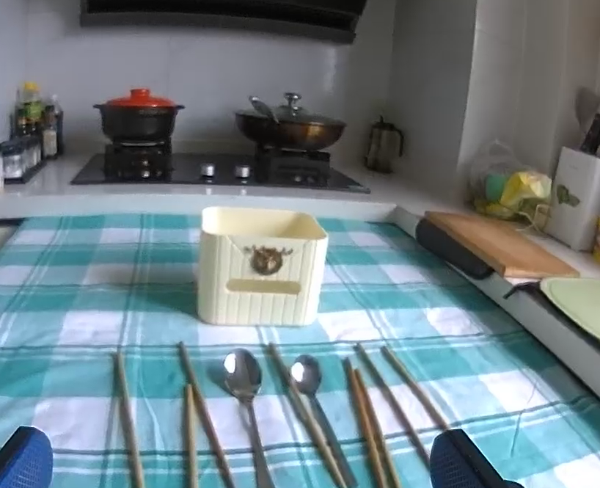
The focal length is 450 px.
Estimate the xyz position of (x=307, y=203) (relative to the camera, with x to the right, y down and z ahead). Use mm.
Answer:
(19, -93, 1049)

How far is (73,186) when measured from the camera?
947 millimetres

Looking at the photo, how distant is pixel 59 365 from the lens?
447mm

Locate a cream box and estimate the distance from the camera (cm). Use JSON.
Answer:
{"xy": [262, 277], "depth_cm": 57.0}

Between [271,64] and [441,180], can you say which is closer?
[441,180]

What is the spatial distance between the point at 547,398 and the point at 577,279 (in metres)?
0.351

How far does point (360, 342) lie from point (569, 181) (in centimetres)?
83.8

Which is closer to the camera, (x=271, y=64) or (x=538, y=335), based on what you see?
(x=538, y=335)

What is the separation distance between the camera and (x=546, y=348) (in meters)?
0.636

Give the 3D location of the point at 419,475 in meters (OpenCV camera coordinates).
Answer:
(0.118, 0.210, 0.373)

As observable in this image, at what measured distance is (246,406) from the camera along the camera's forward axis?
43.4 cm

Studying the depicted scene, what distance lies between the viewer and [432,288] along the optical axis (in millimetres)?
796

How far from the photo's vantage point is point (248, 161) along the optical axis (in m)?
1.396

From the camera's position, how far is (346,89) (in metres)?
1.569

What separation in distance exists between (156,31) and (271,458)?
1.378m

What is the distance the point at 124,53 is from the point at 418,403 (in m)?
1.357

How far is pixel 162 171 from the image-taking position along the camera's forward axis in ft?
3.730

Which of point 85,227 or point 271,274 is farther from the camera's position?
point 85,227
